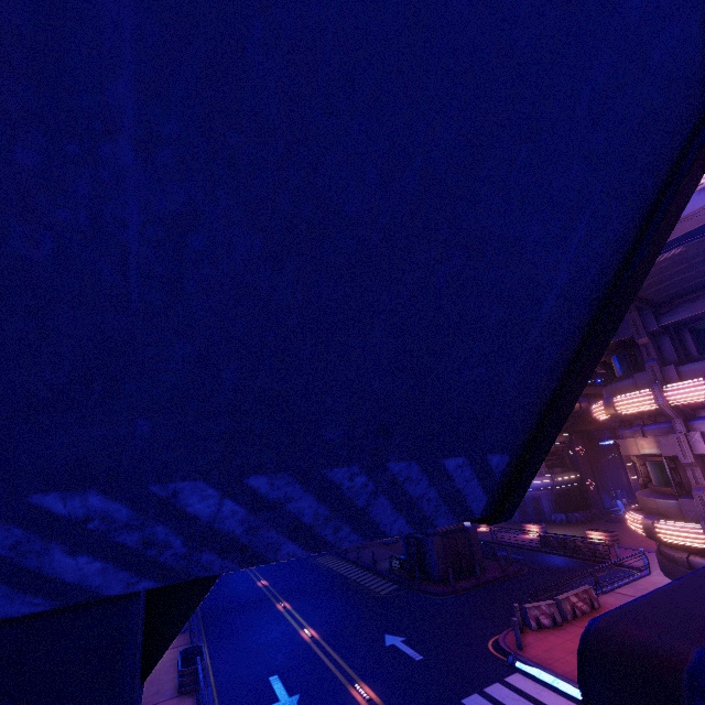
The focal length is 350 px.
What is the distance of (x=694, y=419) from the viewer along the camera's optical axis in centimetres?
1273

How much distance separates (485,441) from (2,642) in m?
2.81

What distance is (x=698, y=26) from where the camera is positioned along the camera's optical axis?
5.27 ft

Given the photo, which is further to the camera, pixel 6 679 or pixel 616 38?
pixel 6 679

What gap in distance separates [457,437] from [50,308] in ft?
7.04

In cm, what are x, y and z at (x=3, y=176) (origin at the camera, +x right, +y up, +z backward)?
(-97, 49, -98)

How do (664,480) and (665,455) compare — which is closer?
(665,455)

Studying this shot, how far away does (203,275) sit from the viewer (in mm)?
1287

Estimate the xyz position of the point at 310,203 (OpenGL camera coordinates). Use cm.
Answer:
(-16, 56, -131)

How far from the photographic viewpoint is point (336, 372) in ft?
5.59

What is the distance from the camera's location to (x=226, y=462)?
170cm

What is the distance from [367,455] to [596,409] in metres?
17.8

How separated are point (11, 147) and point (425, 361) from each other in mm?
1730

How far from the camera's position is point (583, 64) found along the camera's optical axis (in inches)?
58.1

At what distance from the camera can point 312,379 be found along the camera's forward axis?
5.48ft

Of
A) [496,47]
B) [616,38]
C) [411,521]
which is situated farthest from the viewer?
[411,521]

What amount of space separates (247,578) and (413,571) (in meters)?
14.2

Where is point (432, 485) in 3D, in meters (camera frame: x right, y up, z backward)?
(0.55, -0.92, -2.43)

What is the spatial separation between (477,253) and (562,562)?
31.7 m

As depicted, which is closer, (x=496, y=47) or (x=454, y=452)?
(x=496, y=47)

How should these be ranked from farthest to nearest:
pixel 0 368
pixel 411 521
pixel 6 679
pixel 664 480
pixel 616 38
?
pixel 664 480, pixel 411 521, pixel 6 679, pixel 616 38, pixel 0 368

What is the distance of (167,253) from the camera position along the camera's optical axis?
3.98ft

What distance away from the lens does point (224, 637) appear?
18938mm
